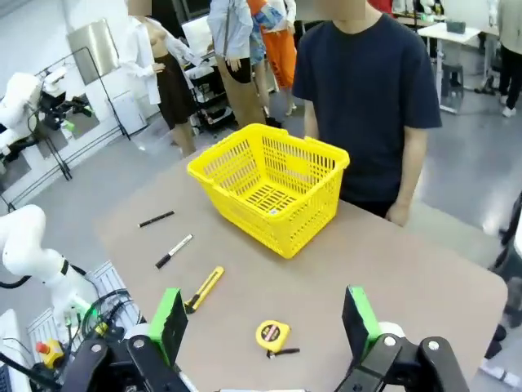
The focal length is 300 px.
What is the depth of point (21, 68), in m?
2.603
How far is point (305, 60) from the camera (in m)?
0.808
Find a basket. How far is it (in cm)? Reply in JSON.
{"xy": [272, 181], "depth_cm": 91.7}
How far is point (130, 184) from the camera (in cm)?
287.9
